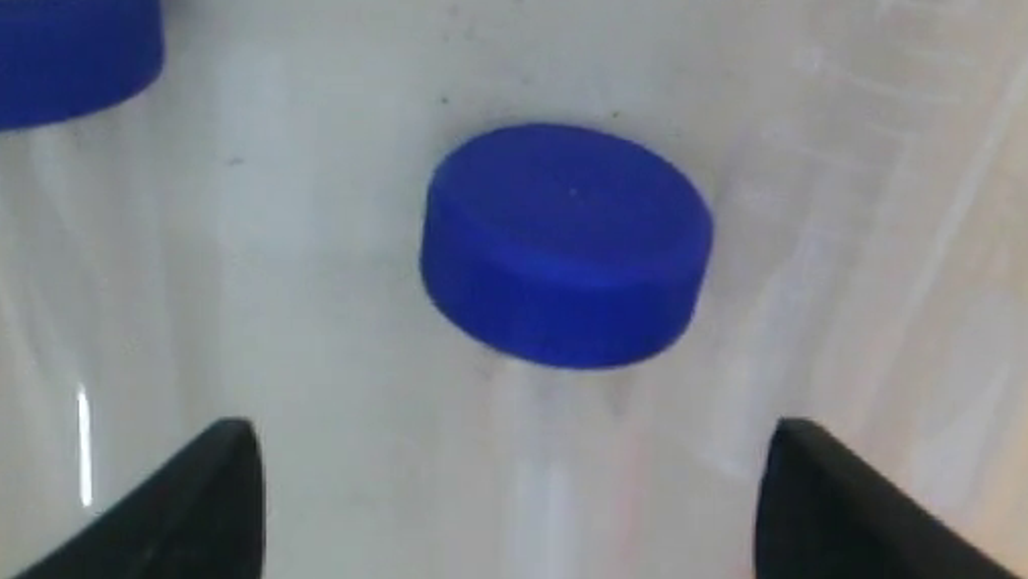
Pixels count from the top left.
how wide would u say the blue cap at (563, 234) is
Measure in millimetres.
About 33 mm
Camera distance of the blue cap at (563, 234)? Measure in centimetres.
About 11.2 cm
